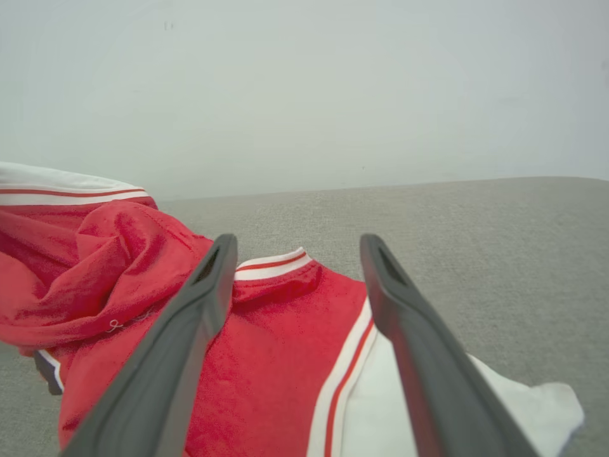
1. the camera and the surface at x=349, y=133 less than 120 cm apart? Return a boolean.
true
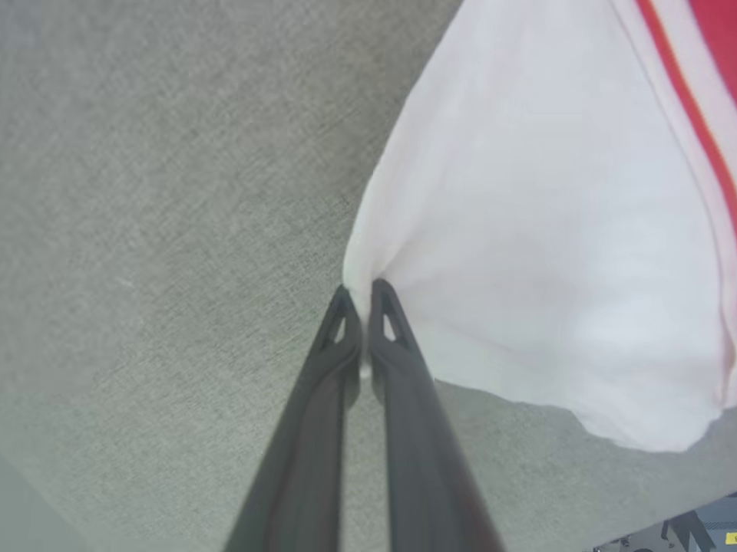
2. the camera and the surface at x=335, y=82 less than 15 cm apart? Return a boolean.
true
